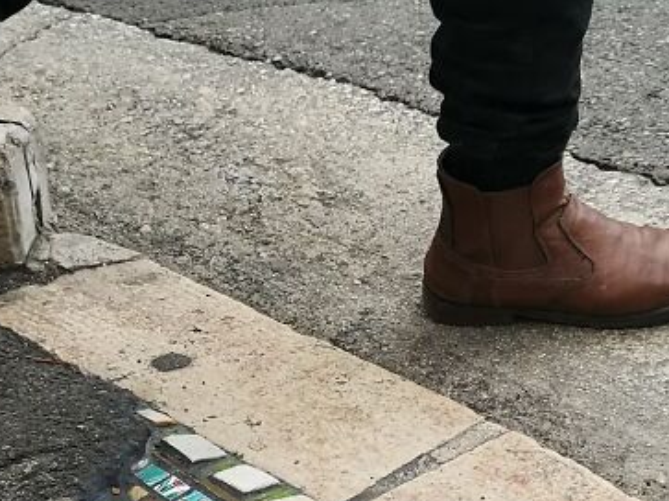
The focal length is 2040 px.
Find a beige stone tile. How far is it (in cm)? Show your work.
Location: (233, 396)
Edges: (8, 293), (435, 448)
Size in the image = sqrt((435 - 8)^2 + (448 - 293)^2) = 454 px
Actual size: about 39.8 cm
Distance from the camera = focal length * actual size / size in the image = 2040 * 39.8 / 454 = 178.8 cm
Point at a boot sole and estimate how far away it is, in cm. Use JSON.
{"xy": [577, 319], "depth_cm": 185.7}
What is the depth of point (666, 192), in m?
2.111
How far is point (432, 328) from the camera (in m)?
1.881
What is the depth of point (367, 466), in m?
1.664
